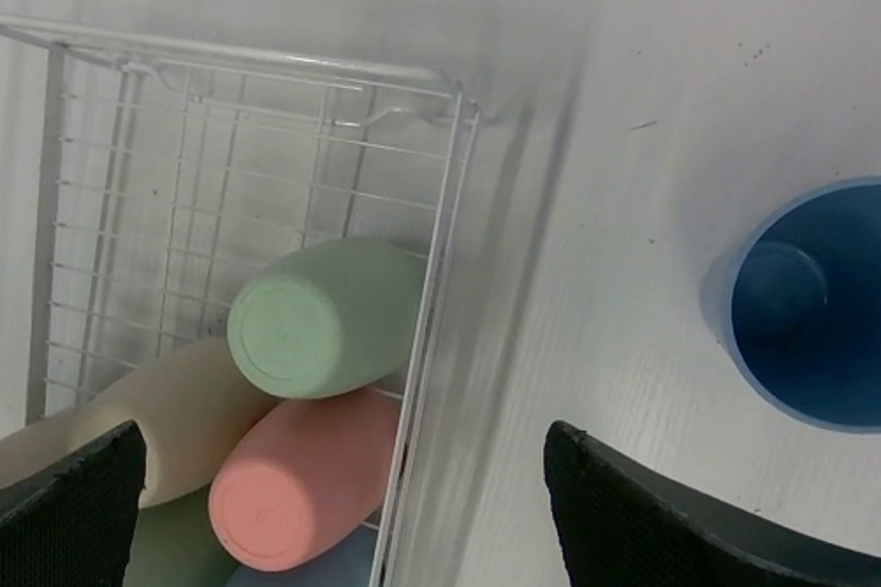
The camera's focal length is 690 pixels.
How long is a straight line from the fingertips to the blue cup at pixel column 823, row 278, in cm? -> approx. 31.1 cm
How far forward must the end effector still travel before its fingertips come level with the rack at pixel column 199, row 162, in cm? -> approx. 29.1 cm
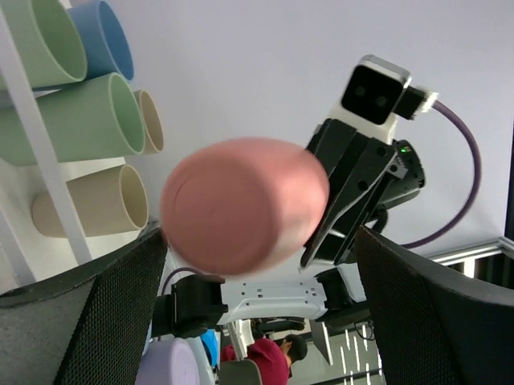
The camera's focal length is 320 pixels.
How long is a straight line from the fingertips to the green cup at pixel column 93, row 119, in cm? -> approx. 23.3 cm
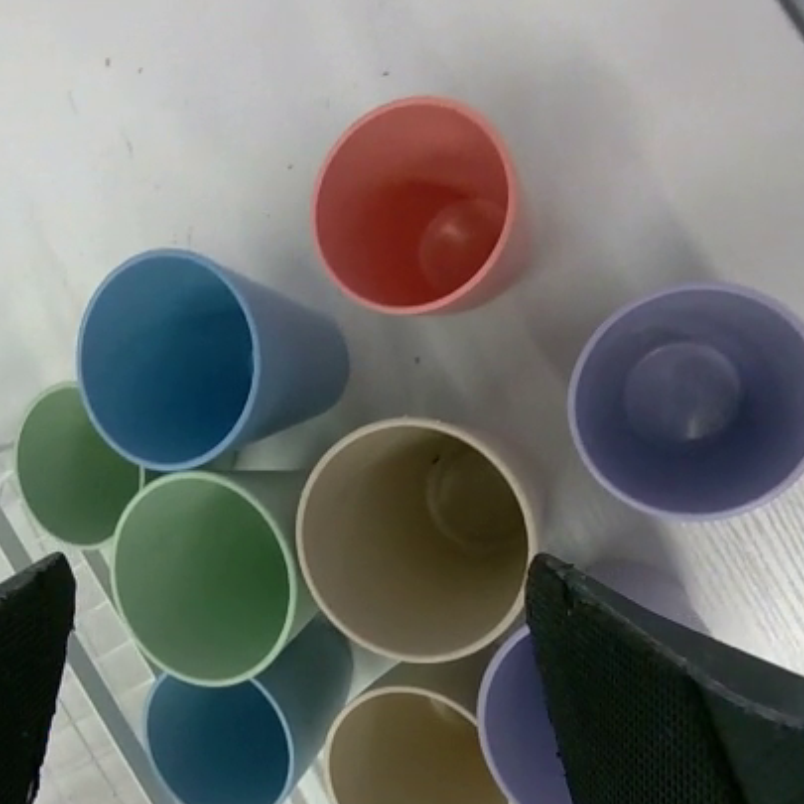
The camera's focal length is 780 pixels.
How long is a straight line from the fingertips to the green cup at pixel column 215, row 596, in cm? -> approx. 22.7 cm
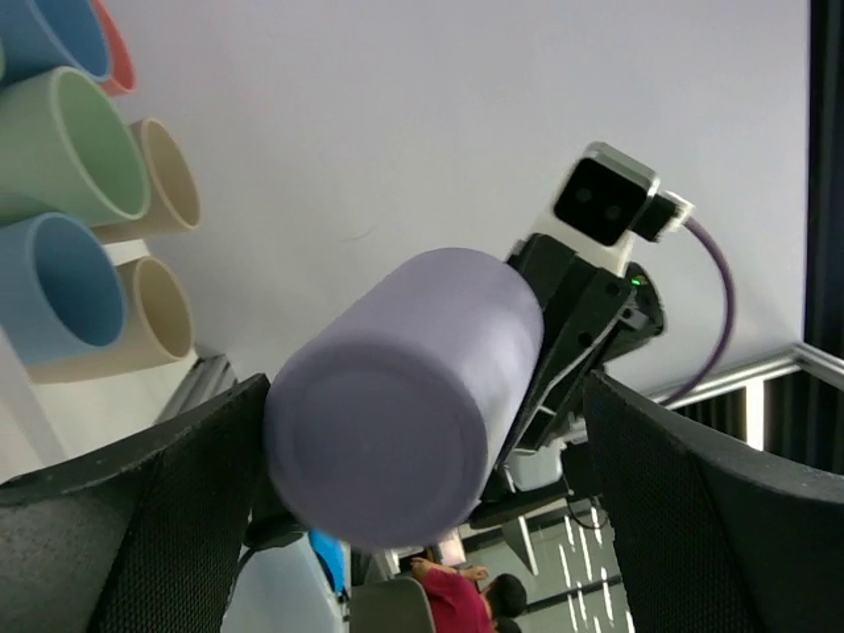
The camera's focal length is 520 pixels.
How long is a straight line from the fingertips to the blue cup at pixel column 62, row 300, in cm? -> approx. 27.1 cm
